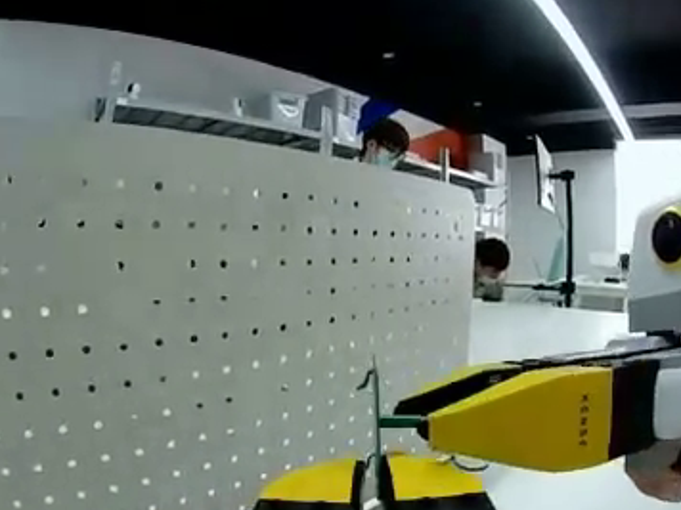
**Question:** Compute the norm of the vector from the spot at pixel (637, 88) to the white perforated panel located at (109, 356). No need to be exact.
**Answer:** 4983 mm

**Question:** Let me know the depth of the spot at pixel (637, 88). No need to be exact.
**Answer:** 3304 mm

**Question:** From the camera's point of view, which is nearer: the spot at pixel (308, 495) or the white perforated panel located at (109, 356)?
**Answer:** The spot at pixel (308, 495)

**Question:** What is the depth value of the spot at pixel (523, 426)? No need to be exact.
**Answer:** 90 mm

